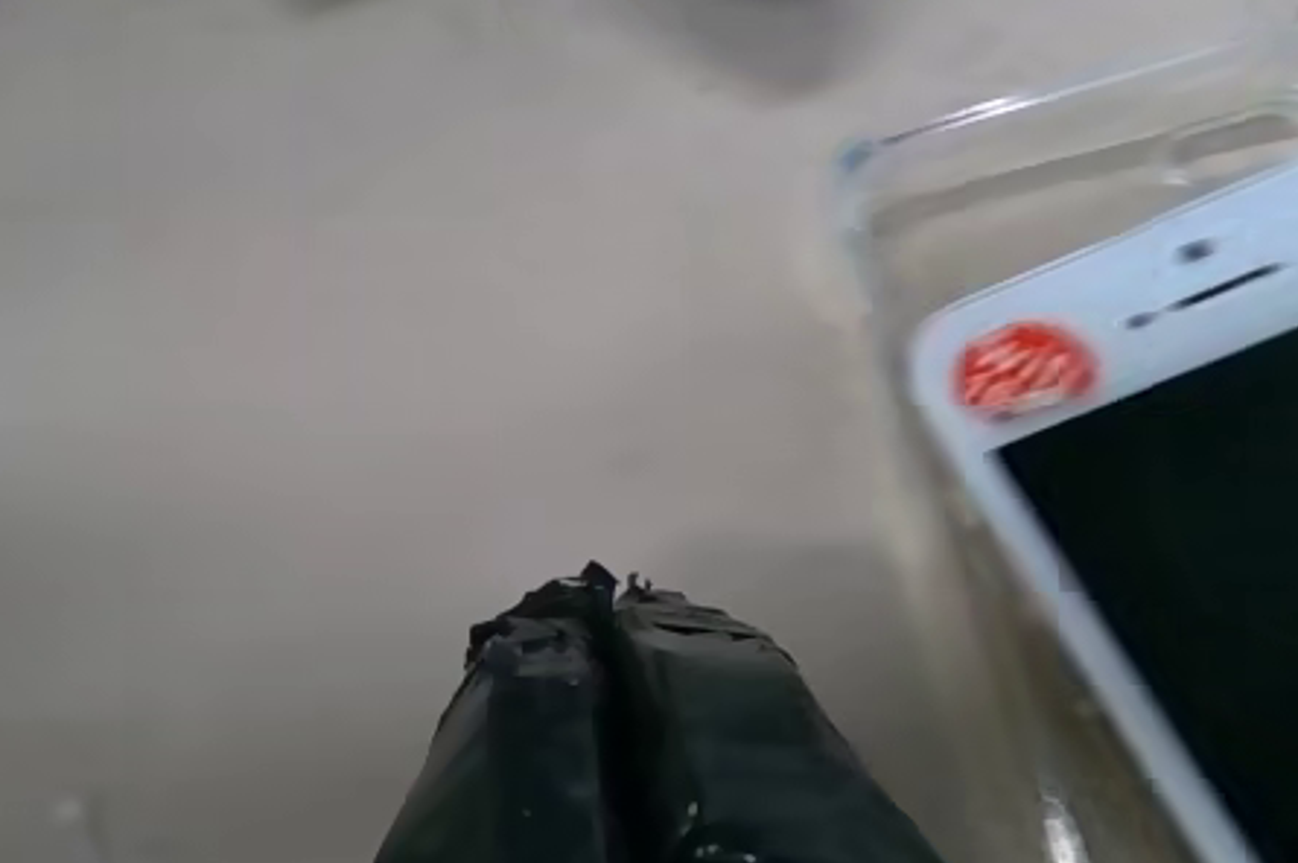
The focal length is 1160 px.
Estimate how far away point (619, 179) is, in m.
0.144
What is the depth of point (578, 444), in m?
0.125
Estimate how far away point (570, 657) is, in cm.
8.0
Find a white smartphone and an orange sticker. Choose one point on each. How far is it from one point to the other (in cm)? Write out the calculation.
White smartphone: pixel (1182, 415), depth ≈ 10.4 cm
Orange sticker: pixel (1028, 368), depth ≈ 11.1 cm
Gap in the image plane ≈ 1.2 cm
Depth gap = 11.1 - 10.4 = 0.7 cm
Total distance = √(gap in the image plane² + depth gap²) = √(1.2² + 0.7²) = 1.4 cm
